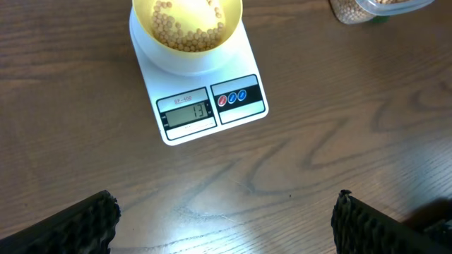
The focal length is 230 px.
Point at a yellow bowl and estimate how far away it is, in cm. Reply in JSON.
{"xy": [192, 13], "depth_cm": 29.1}
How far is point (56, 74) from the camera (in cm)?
29.3
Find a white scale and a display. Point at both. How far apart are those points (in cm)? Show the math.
White scale: at (207, 102), depth ≈ 30.8 cm
Display: at (187, 113), depth ≈ 30.2 cm
Difference across the image ≈ 3.1 cm
Depth difference = 30.8 - 30.2 = 0.6 cm
Straight-line distance = √(difference across the image² + depth difference²) = √(3.1² + 0.6²) = 3.2 cm
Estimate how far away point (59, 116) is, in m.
0.289
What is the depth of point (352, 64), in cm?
38.2
